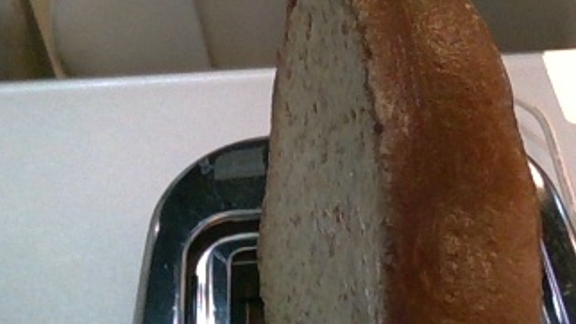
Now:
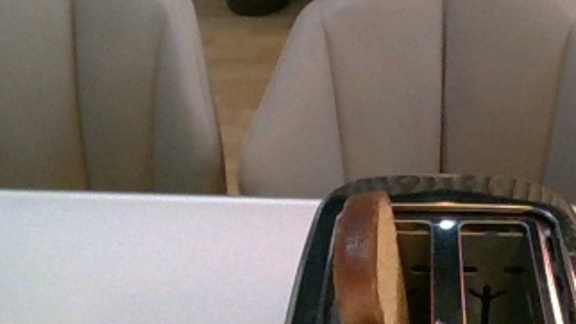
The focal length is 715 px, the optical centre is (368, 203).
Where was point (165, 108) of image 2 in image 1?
out of view
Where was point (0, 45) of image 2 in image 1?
out of view
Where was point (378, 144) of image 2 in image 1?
out of view
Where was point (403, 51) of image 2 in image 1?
out of view
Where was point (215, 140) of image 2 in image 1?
out of view
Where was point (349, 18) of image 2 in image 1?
out of view
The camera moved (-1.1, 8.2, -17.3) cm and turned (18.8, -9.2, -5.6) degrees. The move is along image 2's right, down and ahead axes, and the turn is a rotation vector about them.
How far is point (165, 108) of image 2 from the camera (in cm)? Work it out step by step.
Same point in image 1: out of view, so can't triangulate
Estimated depth ~ 90.1 cm
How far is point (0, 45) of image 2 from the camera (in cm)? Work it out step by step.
Same point in image 1: out of view, so can't triangulate
Estimated depth ~ 93.1 cm
